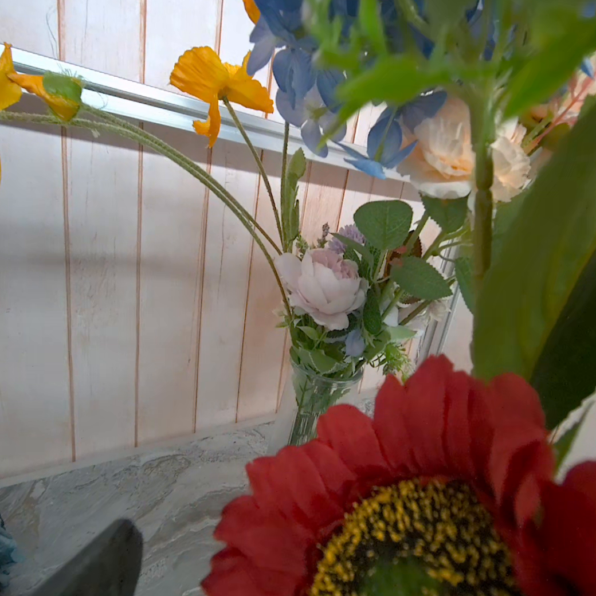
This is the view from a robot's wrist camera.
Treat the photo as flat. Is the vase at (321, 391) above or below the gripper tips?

Above

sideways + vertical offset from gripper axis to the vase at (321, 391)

Left 0.2 centimeters, down 11.8 centimeters

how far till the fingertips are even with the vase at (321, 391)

21.0 centimeters

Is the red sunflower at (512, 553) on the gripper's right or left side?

Right

